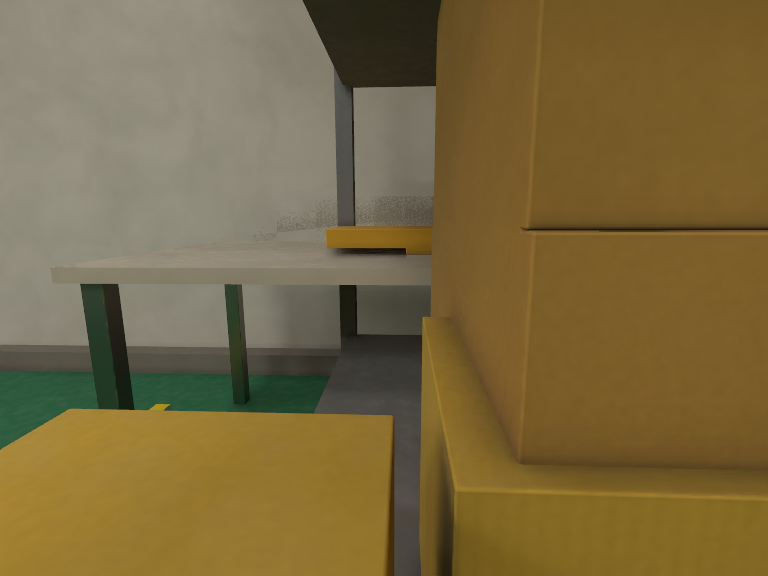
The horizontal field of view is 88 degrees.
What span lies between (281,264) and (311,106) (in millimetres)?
1466

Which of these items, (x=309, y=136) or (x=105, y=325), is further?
(x=309, y=136)

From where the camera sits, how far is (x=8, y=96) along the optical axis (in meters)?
2.217

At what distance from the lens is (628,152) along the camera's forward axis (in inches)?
7.31

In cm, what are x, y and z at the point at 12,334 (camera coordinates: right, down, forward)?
(-231.9, 29.0, 248.5)

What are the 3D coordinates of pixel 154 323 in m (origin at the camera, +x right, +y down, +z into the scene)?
(-1.399, 0.216, 2.426)

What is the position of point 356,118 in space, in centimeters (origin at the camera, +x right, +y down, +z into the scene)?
(-14.9, -91.6, 215.1)

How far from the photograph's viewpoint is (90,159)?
7.415ft

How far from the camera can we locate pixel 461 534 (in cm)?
19.3

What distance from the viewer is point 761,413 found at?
0.196 metres

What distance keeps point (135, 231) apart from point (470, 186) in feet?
8.215

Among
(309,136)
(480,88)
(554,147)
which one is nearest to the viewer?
(554,147)

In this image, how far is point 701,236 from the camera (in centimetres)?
18.2

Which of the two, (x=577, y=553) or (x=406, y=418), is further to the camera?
(x=406, y=418)

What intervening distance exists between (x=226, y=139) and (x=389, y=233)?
57.95 inches

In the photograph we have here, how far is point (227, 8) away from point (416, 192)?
1371mm

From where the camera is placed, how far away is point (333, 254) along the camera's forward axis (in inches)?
49.51

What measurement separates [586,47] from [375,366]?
3.764 ft

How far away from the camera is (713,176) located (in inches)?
7.32

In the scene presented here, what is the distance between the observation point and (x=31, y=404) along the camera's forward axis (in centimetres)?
193.3

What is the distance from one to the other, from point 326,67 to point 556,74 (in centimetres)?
224.1

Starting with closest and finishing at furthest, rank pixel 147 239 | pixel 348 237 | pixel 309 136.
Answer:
pixel 348 237 < pixel 309 136 < pixel 147 239
